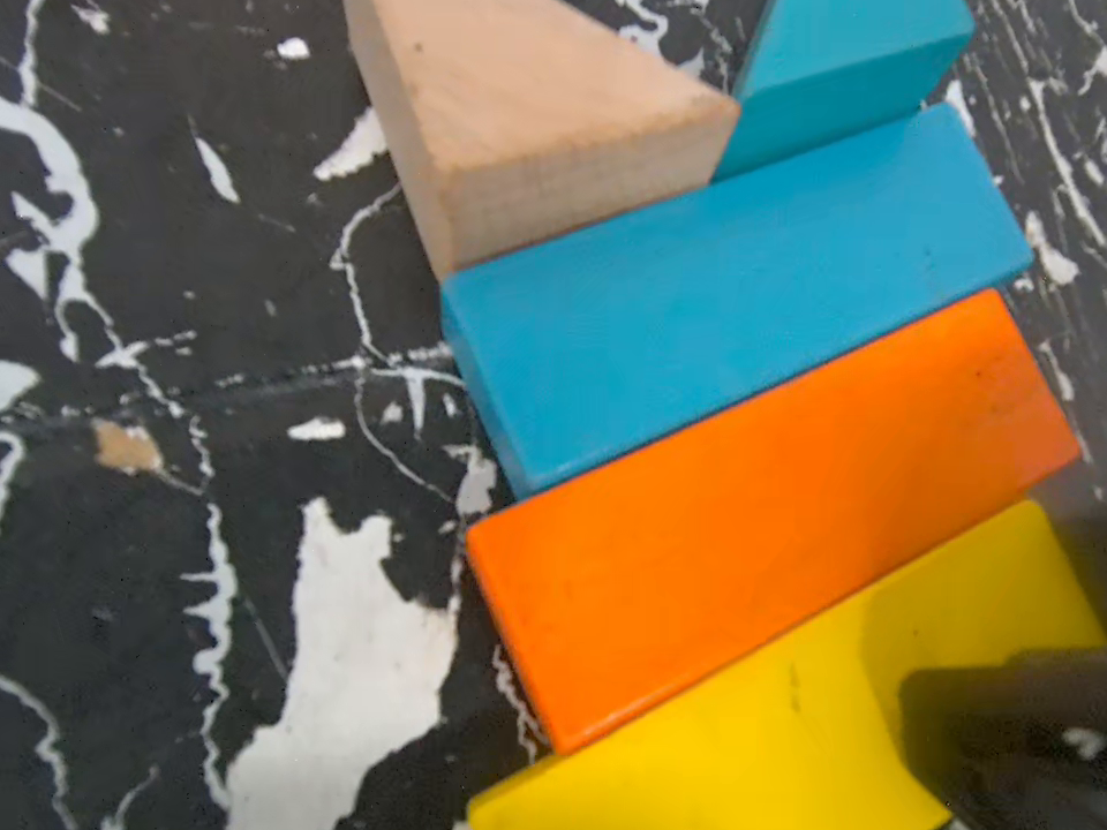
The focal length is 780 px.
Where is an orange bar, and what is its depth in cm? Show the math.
Pixel: (648, 570)
Edges: (723, 412), (822, 610)
Size in pixels = √((822 - 723)² + (610 - 412)²) = 221 px
Real size ≈ 2.4 cm
Distance from the camera = focal length · real size / size in pixels = 780 · 2.4 / 221 = 8.5 cm
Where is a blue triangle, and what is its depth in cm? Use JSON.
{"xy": [863, 27], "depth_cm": 9.2}
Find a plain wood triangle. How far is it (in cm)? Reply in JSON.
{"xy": [548, 128], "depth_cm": 8.0}
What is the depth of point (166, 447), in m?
0.10
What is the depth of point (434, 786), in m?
0.10
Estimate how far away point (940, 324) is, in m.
0.10
